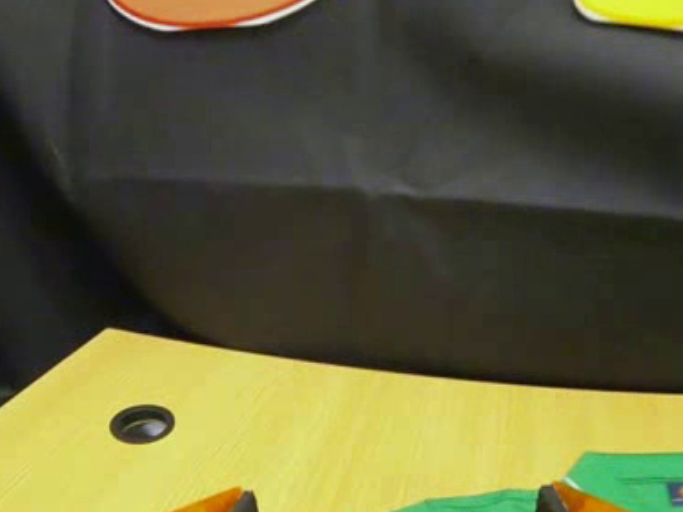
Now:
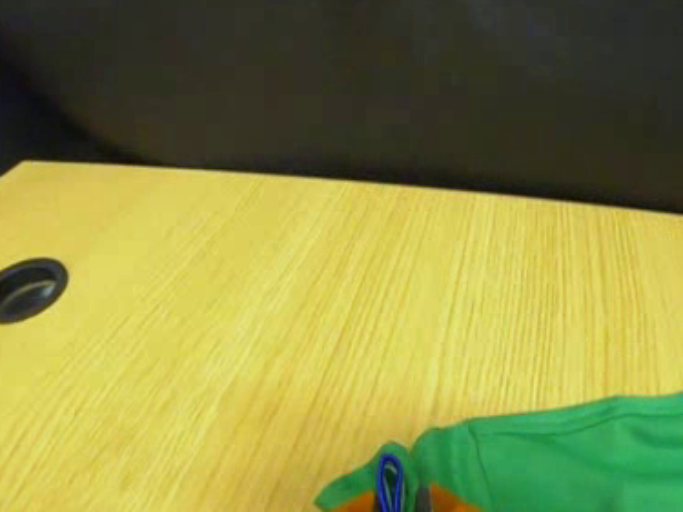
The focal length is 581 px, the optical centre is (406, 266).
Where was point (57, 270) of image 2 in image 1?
[164, 413]
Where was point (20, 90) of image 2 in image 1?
[106, 269]
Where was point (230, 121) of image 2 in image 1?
[273, 320]
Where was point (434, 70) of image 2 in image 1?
[409, 299]
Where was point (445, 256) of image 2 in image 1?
[412, 417]
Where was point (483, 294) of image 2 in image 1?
[434, 439]
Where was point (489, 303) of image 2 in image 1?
[437, 444]
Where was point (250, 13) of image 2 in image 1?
[293, 254]
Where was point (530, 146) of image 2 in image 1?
[469, 346]
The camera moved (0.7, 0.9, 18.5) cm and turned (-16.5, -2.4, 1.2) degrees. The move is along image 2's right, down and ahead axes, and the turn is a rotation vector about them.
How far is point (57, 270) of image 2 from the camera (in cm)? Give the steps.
In image 1: (164, 413)
Lens distortion: too large to triangulate
Depth: about 25.5 cm
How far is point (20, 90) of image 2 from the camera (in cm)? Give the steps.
In image 1: (106, 269)
Lens distortion: too large to triangulate
Depth: about 34.2 cm
